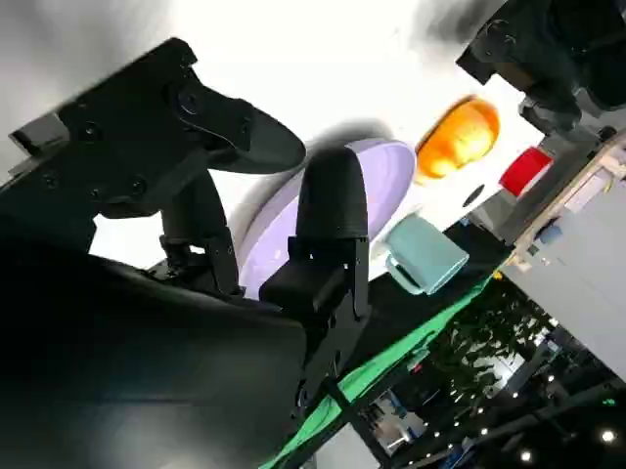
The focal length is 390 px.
How far from the camera would you say the spot at pixel <310, 97> is?
Answer: 22.7 cm.
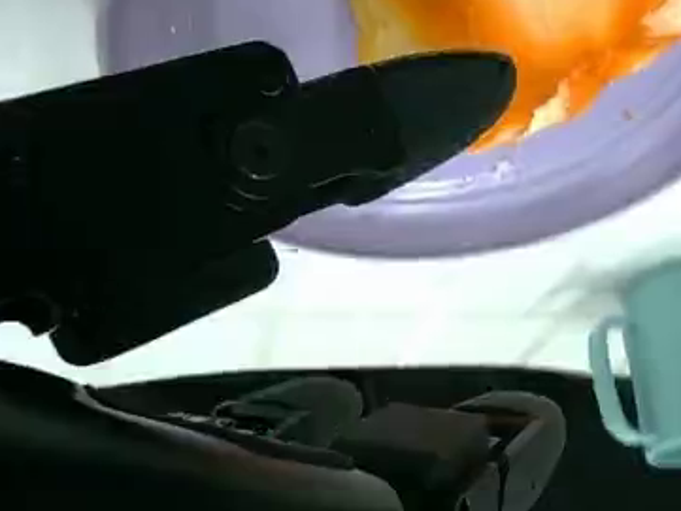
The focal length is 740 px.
How far from the camera would you say the spot at pixel <642, 40> is?
Answer: 18.1 cm.
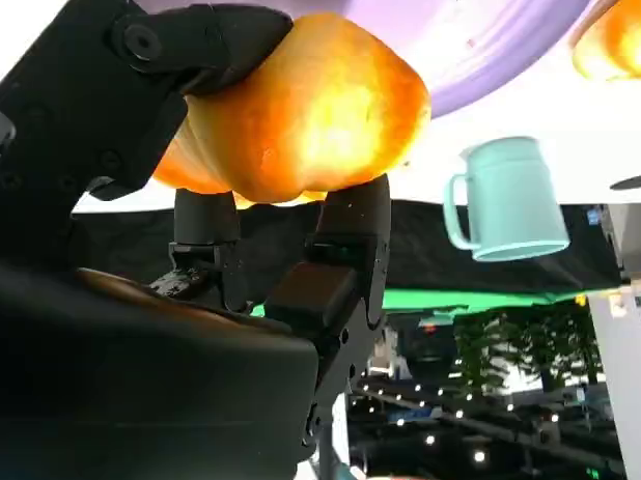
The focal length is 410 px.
How far from the camera would you say the spot at pixel <579, 336> is?
Answer: 367.9 cm.
